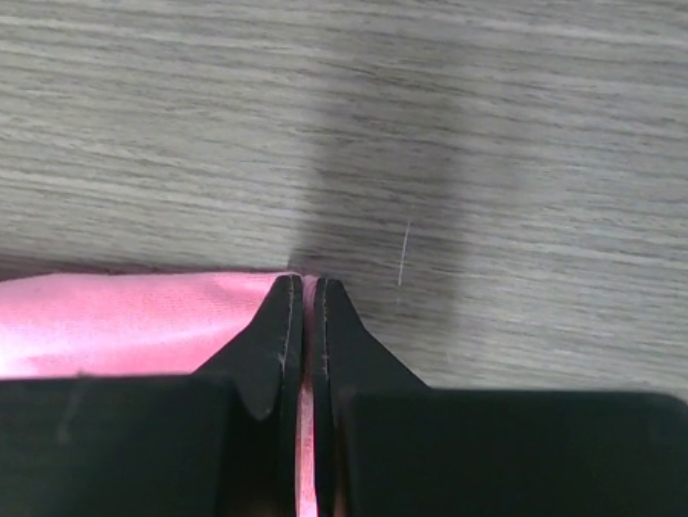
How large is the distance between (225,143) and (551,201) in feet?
0.260

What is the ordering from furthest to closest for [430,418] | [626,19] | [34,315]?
[34,315], [626,19], [430,418]

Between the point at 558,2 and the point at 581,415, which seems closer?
the point at 581,415

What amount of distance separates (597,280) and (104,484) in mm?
137

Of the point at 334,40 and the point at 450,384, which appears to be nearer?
the point at 334,40

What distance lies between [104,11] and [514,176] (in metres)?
0.105

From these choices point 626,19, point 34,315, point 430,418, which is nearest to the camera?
point 430,418

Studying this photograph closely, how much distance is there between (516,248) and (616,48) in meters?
0.050

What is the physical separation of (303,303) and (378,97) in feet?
0.169

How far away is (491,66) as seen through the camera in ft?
0.440

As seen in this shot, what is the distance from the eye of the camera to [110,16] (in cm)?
13.8

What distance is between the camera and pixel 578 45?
0.430 feet

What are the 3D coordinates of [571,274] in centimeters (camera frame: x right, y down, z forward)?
(5.5, 0.4, 14.7)

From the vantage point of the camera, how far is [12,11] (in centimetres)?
13.9

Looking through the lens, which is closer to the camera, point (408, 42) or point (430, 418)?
point (430, 418)

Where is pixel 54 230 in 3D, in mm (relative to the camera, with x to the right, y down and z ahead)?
(-77, -8, 156)

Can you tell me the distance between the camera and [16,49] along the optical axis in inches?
5.60

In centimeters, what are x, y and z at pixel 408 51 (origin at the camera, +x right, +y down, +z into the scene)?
(1.5, -4.7, 13.5)

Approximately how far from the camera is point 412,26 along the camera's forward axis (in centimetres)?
13.3

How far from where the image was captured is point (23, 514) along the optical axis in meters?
0.031

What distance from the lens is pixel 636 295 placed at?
0.484 ft

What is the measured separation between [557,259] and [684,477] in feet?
0.389

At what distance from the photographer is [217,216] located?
151 mm
